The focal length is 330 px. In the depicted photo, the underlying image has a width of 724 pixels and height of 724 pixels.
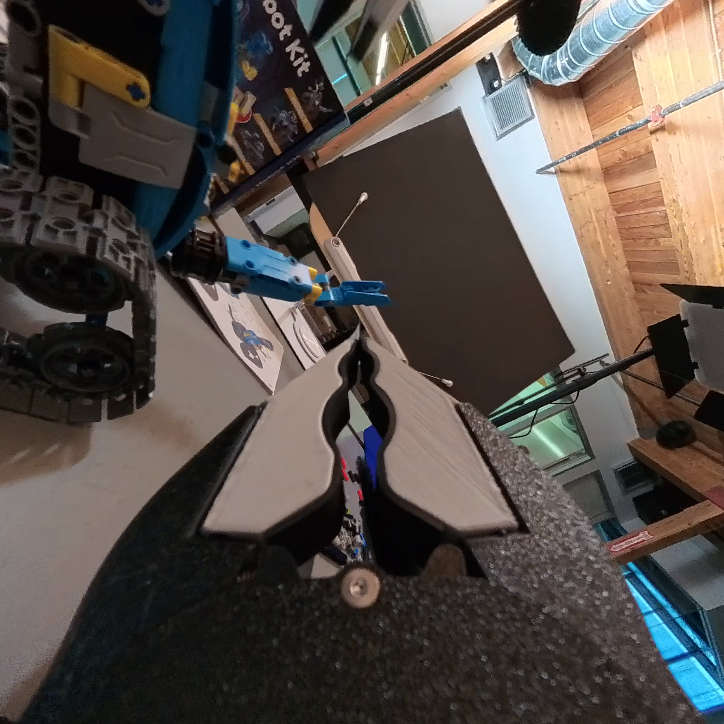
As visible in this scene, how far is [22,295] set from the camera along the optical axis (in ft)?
0.535

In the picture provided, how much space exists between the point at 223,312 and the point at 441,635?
342 mm

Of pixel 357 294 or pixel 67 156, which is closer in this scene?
pixel 67 156

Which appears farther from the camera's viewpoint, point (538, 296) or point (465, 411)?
point (538, 296)

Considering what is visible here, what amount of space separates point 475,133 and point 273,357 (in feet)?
13.195

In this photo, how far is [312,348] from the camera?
1.852 ft

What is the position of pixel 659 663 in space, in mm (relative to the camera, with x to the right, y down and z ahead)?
(42, 43, 45)

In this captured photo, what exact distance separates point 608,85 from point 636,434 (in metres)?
4.108

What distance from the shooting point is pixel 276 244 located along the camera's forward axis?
404.7 cm

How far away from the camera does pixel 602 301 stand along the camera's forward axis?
12.850 feet

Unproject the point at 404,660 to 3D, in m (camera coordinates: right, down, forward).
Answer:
(0.006, 0.040, 0.042)

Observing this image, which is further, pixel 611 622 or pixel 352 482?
pixel 352 482

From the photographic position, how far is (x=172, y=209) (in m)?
0.148

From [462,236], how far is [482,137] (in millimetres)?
3759

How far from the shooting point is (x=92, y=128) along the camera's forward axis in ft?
0.358

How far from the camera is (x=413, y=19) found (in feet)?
10.632

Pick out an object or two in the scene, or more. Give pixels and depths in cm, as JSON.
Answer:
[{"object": "model", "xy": [96, 129], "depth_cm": 11.0}]

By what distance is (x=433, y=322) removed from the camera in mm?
508
